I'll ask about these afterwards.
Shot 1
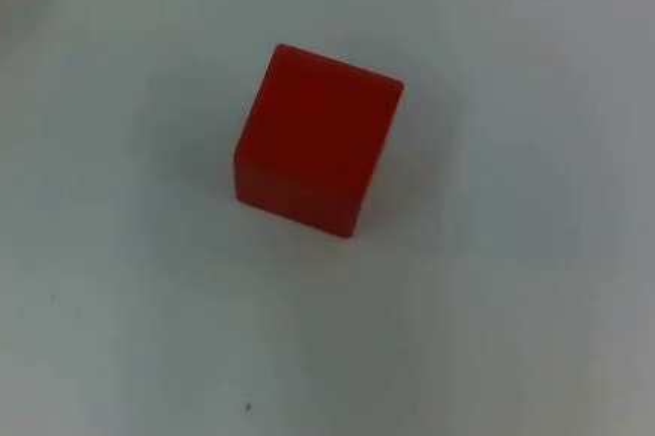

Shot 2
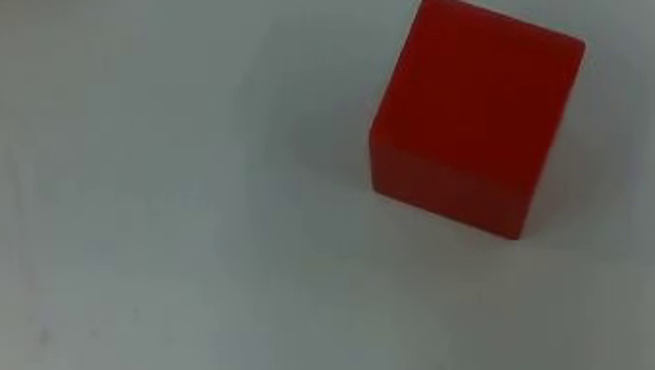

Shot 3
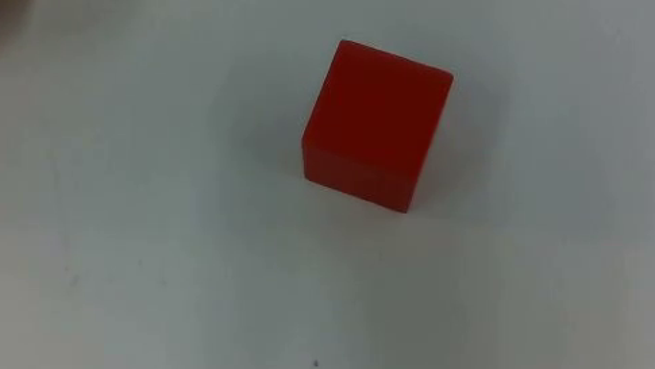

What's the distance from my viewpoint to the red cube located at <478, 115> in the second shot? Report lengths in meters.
0.330 m
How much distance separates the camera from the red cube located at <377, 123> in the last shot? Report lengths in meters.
0.330 m
